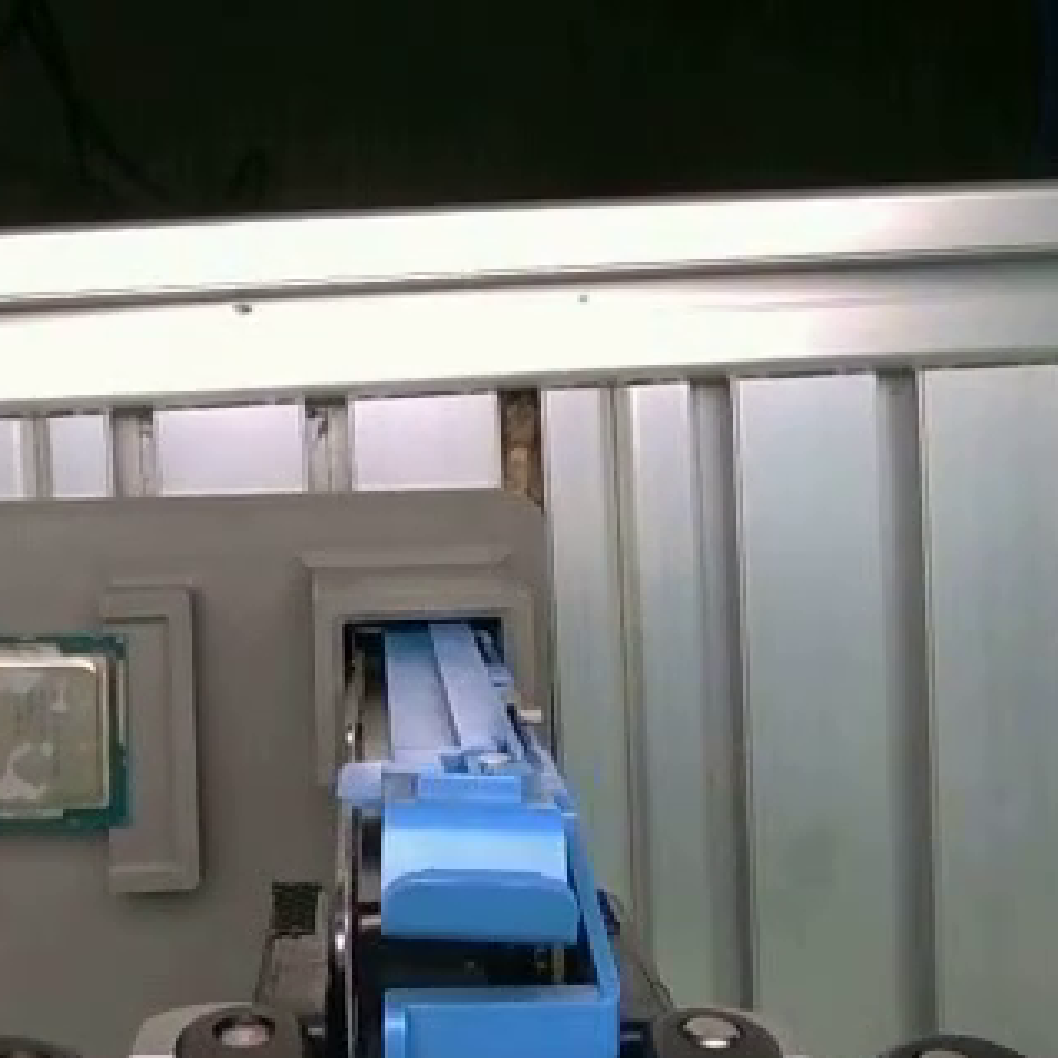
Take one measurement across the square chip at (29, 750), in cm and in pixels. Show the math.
Physical size ~ 3.6 cm
Edge pixels: (29, 641), (29, 824)
Size in pixels = 824 - 641 = 183 px
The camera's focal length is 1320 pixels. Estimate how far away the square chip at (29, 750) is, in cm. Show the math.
Distance = focal length * physical size / size in pixels = 1320 * 3.6 / 183 = 26.0 cm
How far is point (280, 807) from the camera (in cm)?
26.4
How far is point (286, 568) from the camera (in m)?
0.264
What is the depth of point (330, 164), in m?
1.104
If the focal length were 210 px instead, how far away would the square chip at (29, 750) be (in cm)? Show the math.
Distance = focal length * physical size / size in pixels = 210 * 3.6 / 183 = 4.1 cm
